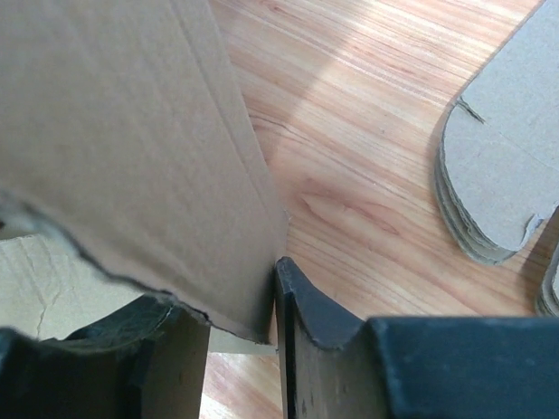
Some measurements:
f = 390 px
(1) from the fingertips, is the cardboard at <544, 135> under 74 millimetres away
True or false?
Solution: false
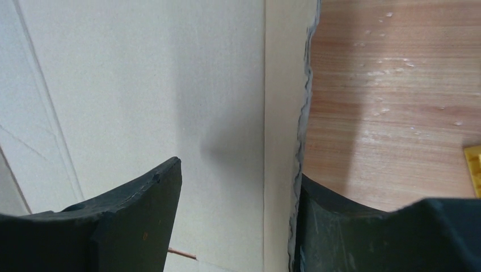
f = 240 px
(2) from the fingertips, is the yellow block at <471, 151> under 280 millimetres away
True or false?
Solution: true
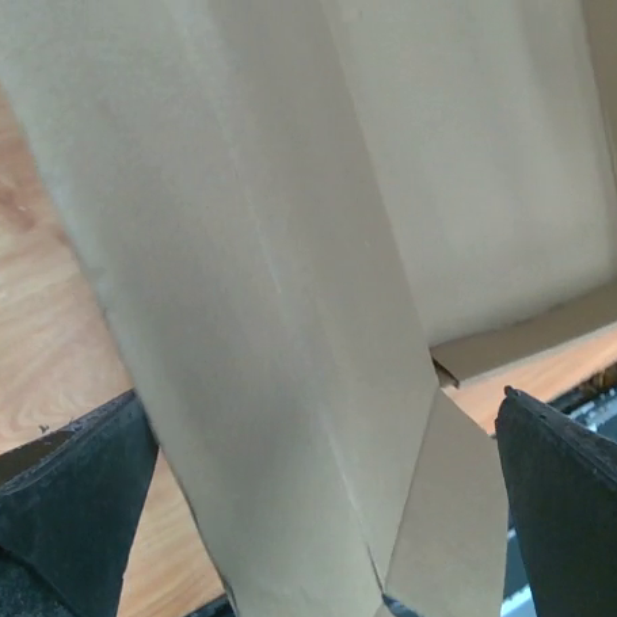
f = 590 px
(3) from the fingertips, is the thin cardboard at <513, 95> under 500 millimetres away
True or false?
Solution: true
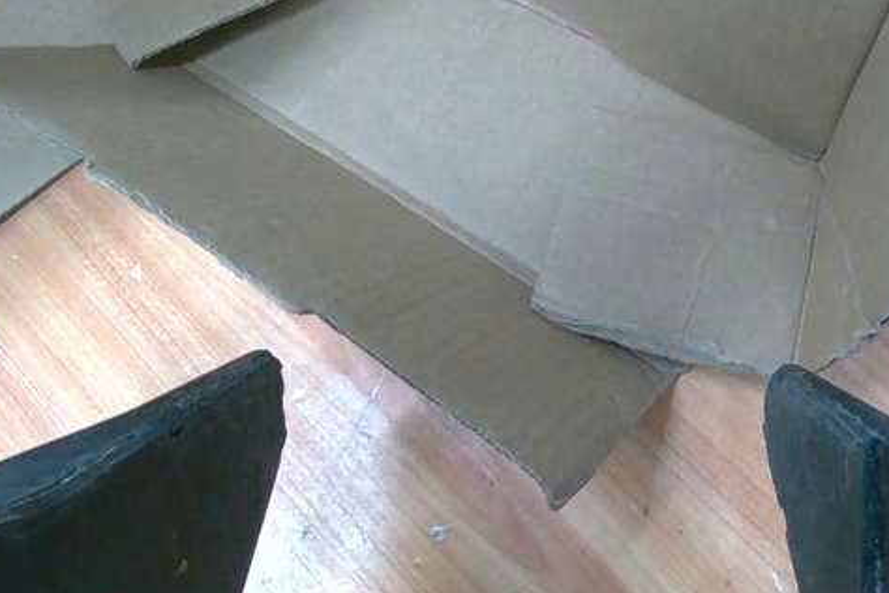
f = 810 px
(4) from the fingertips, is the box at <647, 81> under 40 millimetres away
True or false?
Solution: false
